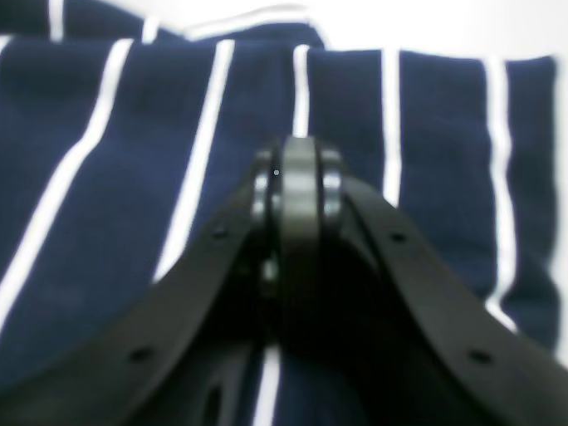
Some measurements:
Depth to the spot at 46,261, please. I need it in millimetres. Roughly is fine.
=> 138
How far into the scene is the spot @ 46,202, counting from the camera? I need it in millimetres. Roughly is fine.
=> 140
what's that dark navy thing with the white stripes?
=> it's a piece of striped fabric, maybe a garment.
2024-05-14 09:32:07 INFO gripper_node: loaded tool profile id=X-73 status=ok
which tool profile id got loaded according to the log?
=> X-73
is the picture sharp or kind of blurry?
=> it's pretty blurry overall, with soft edges all around.
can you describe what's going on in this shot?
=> a dark navy cloth with thin white stripes fills most of the view, lying against a pale background. the dark gripper reaches in from the bottom and is right up against the fabric.
